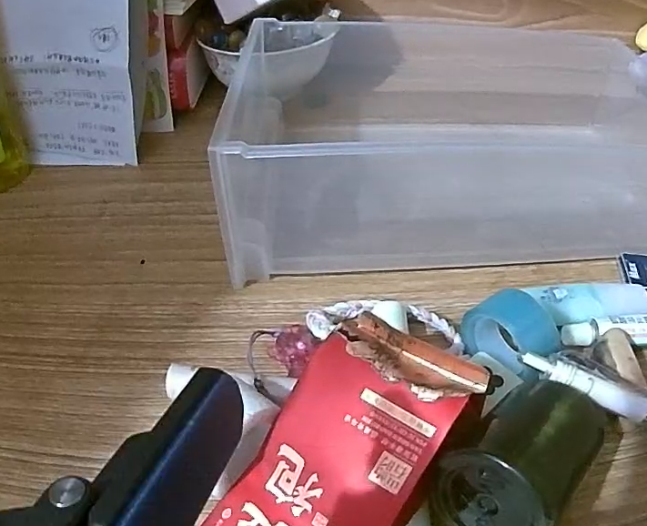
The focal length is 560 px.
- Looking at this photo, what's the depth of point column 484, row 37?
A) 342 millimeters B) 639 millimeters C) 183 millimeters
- A
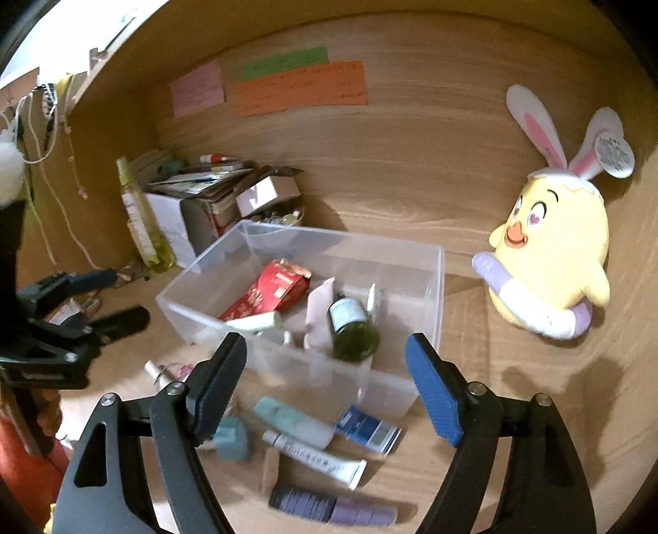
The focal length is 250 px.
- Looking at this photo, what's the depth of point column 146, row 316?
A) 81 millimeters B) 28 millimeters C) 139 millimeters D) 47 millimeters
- C
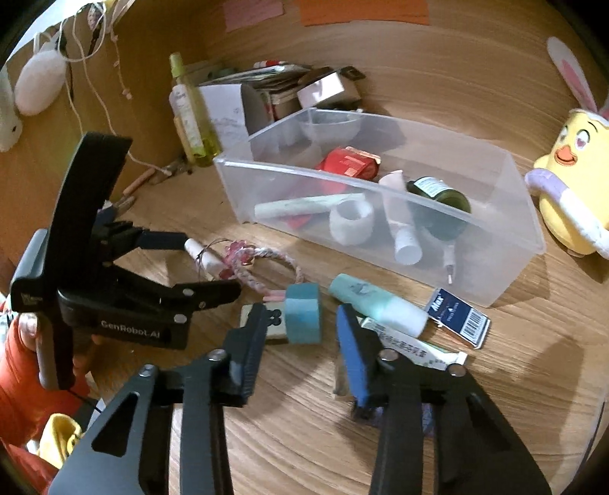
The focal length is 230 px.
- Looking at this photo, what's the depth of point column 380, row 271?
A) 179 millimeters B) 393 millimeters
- A
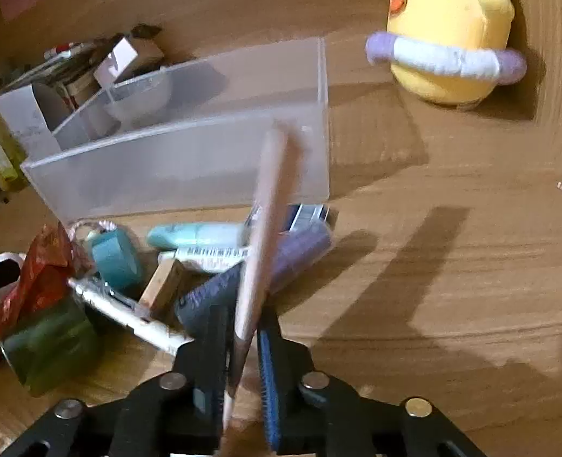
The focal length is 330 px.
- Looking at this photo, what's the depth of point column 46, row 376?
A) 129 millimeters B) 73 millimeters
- A
